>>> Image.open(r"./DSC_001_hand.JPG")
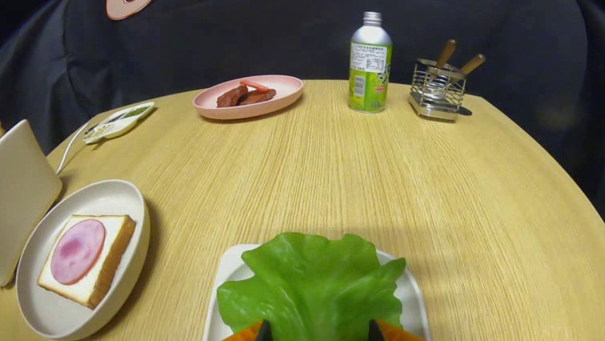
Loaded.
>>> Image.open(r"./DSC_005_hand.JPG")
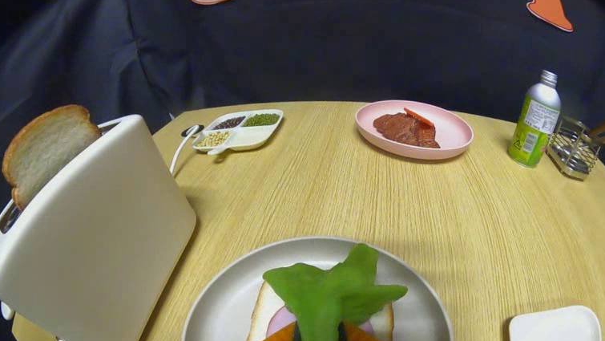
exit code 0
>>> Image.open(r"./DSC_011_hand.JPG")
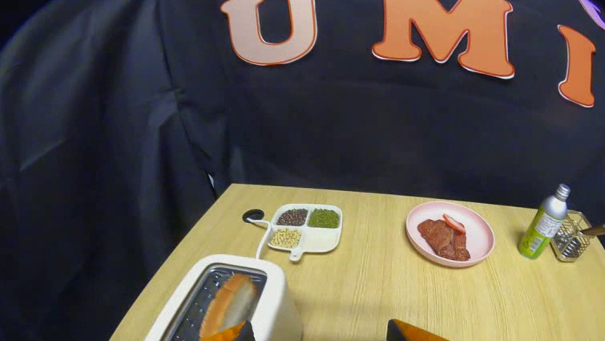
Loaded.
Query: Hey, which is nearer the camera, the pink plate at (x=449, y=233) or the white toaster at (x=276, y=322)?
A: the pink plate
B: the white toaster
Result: B
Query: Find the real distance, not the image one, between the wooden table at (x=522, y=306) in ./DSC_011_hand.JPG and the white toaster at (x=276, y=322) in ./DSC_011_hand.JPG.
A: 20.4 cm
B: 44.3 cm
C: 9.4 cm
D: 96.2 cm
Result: B
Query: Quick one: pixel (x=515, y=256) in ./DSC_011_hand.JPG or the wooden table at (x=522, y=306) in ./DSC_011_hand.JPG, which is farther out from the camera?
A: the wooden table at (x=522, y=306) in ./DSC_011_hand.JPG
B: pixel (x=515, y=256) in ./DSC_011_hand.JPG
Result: B
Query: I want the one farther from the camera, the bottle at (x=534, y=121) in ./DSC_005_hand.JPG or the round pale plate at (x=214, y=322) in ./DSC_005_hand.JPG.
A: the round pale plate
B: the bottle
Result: B
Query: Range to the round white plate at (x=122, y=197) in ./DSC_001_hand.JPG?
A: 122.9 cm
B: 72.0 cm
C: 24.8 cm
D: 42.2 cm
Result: C
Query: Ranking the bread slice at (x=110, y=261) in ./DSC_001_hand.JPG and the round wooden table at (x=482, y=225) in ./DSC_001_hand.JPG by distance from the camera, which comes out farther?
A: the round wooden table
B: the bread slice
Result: A
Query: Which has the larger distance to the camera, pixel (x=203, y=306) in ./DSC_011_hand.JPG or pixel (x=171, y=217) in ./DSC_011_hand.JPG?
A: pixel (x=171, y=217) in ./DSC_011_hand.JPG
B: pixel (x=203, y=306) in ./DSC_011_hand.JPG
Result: A
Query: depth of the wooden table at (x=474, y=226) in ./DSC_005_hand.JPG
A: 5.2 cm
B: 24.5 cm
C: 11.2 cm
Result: B
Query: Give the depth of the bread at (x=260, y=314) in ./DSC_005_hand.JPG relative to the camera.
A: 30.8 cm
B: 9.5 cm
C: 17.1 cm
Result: C
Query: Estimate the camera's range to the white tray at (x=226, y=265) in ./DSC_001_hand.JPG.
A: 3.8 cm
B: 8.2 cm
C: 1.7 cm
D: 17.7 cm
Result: D
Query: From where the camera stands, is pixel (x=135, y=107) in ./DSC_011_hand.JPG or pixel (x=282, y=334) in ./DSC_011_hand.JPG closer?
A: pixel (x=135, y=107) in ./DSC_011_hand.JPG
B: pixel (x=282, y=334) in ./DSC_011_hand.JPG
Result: B
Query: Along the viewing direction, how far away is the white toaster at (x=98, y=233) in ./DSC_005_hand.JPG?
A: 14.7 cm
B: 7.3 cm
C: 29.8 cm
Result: A
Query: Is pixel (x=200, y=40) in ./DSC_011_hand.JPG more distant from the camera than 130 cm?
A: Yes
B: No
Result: B
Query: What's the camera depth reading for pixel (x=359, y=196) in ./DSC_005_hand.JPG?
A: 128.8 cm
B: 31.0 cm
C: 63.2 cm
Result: B
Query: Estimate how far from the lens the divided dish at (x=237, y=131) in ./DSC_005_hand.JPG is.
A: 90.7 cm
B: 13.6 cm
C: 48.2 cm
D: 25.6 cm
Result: C
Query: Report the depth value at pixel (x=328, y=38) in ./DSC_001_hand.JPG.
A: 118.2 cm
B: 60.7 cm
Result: B
